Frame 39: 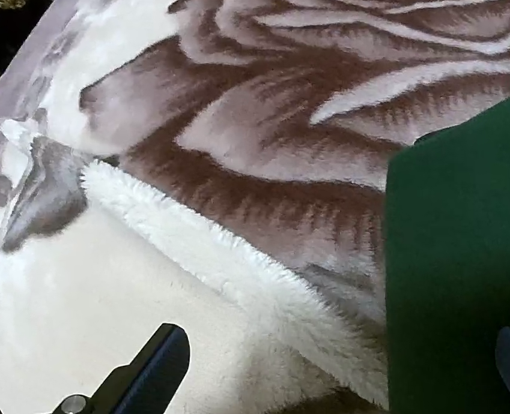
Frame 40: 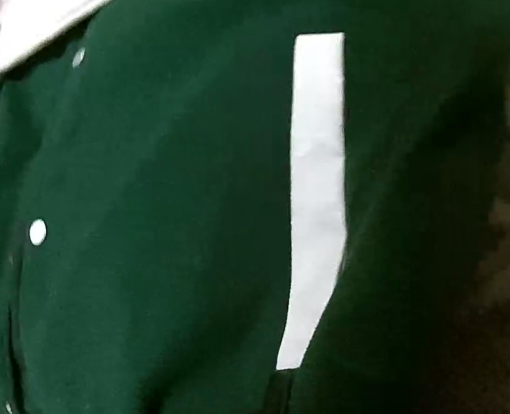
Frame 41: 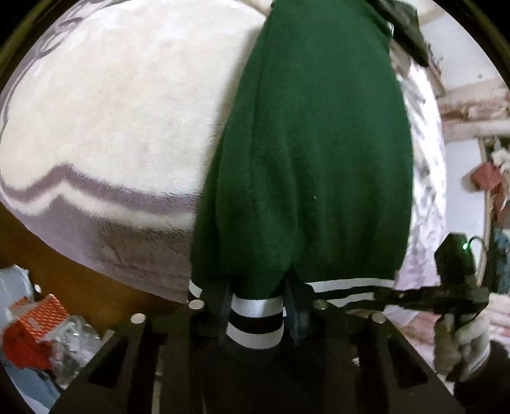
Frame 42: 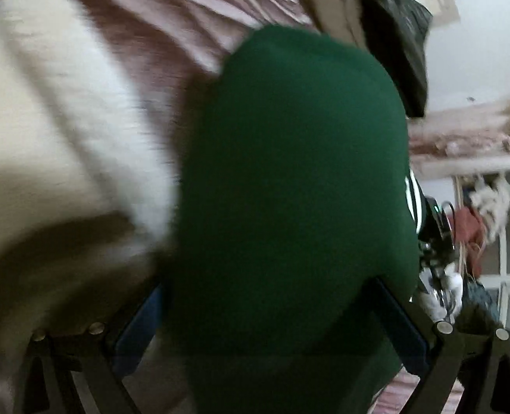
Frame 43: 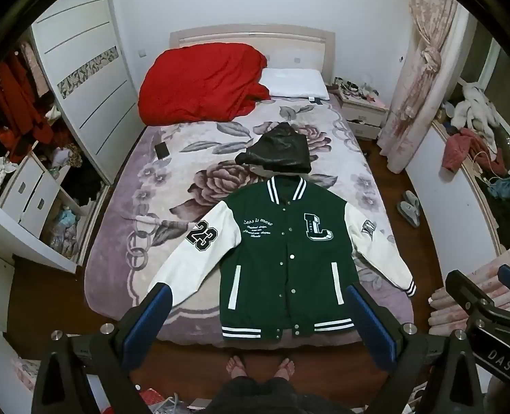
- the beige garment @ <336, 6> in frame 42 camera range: 23.0 centimeters
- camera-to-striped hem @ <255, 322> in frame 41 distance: 9.9 centimeters
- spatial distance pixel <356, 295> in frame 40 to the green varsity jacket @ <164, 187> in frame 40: 9.0 centimeters
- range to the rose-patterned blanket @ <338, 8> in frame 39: 24.6 centimeters
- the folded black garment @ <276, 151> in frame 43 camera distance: 89.0 centimeters
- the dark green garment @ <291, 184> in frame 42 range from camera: 9.7 centimeters
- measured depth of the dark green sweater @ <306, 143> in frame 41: 12.0 centimeters
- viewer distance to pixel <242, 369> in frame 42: 9.1 centimeters
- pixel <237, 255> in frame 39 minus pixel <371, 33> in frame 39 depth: -4.8 centimeters
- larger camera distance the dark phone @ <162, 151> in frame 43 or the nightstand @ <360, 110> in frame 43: The nightstand
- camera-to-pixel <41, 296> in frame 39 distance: 25.8 centimeters
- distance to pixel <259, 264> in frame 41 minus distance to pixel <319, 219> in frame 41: -2.5 centimeters
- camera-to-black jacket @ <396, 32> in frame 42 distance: 22.5 centimeters
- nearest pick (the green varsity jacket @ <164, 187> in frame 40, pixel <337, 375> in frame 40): Pixel <337, 375> in frame 40
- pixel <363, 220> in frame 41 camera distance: 14.7 centimeters
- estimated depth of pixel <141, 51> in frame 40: 17.4 centimeters
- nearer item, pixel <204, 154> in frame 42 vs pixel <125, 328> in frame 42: Pixel <125, 328> in frame 42
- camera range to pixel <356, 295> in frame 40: 9.0 centimeters
